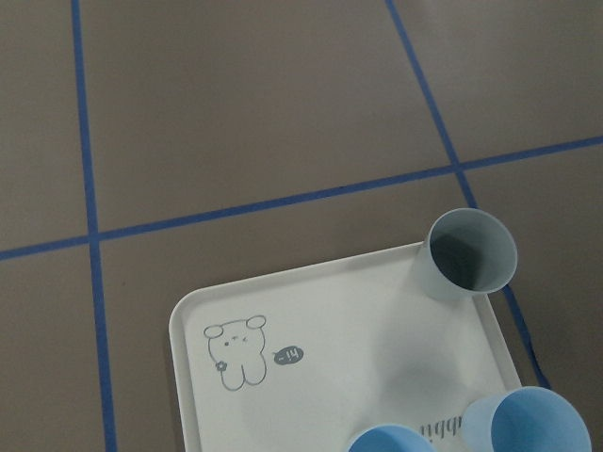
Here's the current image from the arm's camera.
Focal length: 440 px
Which is nearer to the camera, would you say: the spot at pixel x=494, y=175 or the spot at pixel x=349, y=419? Answer: the spot at pixel x=349, y=419
Which is nearer to the camera, would you say: the spot at pixel x=420, y=312 or the spot at pixel x=161, y=79? Answer: the spot at pixel x=420, y=312
Which is nearer to the camera, would you say: the spot at pixel x=104, y=222 or the spot at pixel x=582, y=47? Answer: the spot at pixel x=104, y=222
Tell me the distance from the viewpoint to the spot at pixel x=348, y=129. [inches] Answer: 20.0 inches
Can you estimate how far the spot at pixel x=349, y=419 is from the spot at pixel x=104, y=222, in inches? Answer: 12.3 inches
